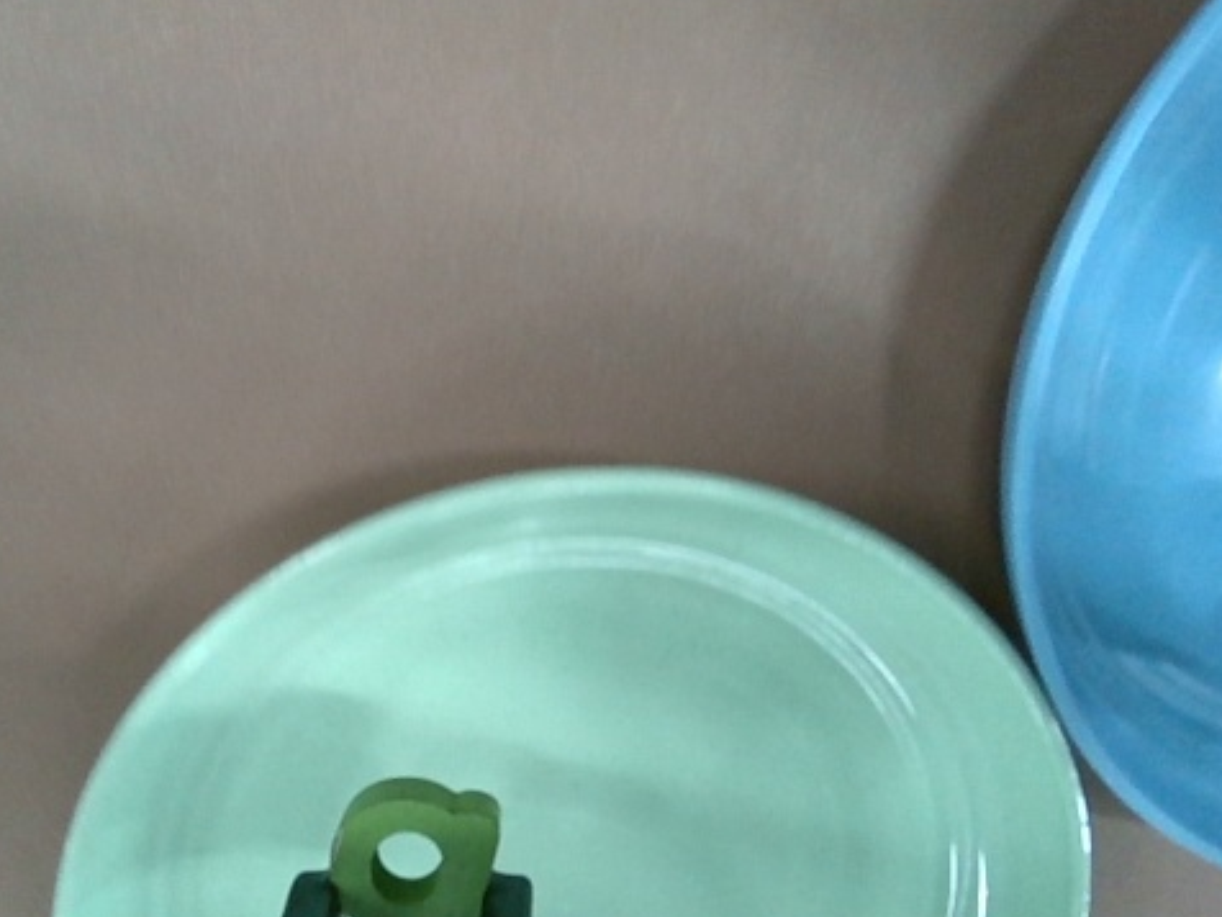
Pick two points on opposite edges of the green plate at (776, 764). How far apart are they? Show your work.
Real size: about 17.9 cm
Edge pixels: (126, 714), (1087, 851)
Apparent size = sqrt((1087 - 126)^2 + (851 - 714)^2) = 971 px
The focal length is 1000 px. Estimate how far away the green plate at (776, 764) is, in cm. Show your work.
Depth = focal length * real size / apparent size = 1000 * 17.9 / 971 = 18.4 cm
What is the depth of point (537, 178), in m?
0.171
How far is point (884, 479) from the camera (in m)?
0.192
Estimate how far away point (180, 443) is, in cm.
18.0
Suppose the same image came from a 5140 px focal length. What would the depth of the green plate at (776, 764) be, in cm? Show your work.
Depth = focal length * real size / apparent size = 5140 * 17.9 / 971 = 94.8 cm
